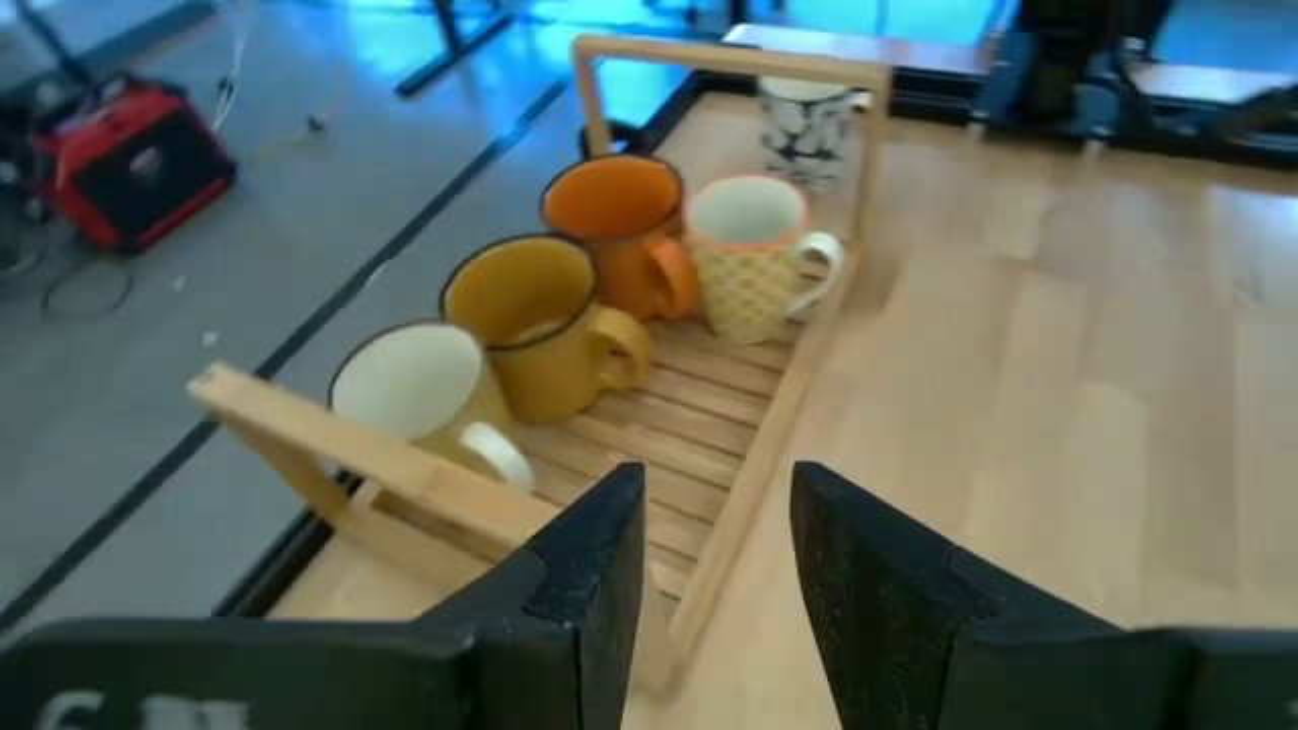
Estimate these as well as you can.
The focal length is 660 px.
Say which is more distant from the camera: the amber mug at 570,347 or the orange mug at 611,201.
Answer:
the orange mug
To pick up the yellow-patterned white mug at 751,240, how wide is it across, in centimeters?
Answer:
9.4cm, roughly.
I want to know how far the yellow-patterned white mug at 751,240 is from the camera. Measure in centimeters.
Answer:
48.3cm, roughly.
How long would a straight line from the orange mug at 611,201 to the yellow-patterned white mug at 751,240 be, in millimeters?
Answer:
Close to 132mm.
